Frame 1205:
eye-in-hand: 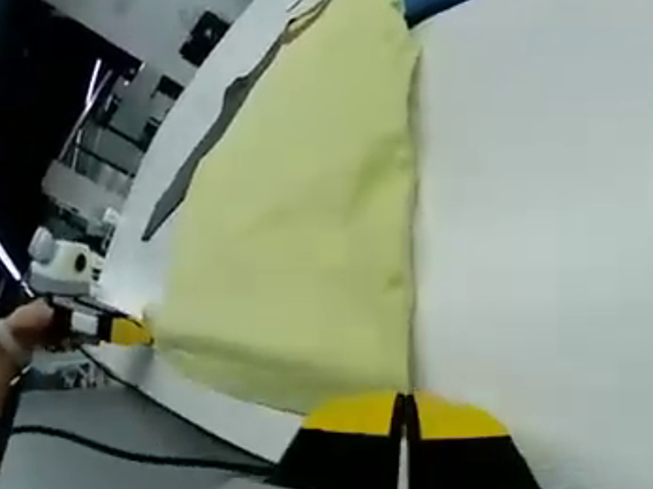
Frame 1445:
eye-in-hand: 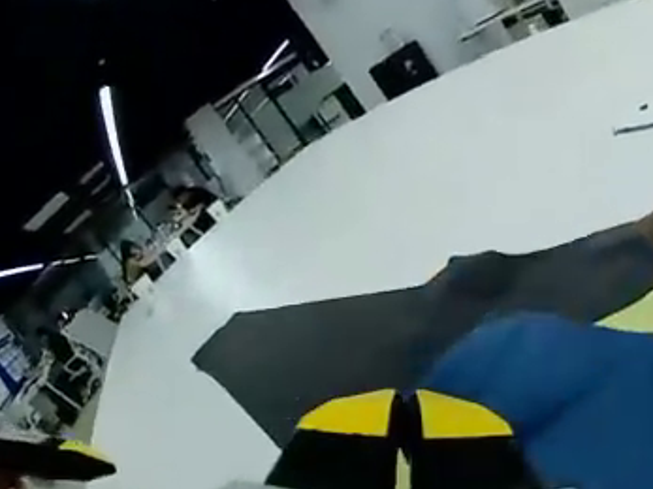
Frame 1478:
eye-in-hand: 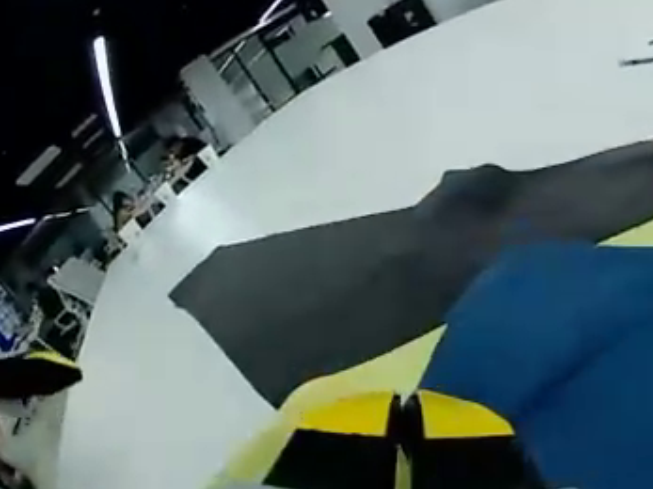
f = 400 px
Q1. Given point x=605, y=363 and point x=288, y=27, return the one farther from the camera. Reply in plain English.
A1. Point x=288, y=27 is further away.

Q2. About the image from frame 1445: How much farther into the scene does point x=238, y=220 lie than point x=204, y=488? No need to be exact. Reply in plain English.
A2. by 965 millimeters

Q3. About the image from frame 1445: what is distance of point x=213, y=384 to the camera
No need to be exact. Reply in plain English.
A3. Around 349 millimeters.

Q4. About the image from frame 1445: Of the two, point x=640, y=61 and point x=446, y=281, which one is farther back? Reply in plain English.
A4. Point x=640, y=61.

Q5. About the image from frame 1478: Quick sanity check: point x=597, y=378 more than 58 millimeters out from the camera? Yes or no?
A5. Yes.

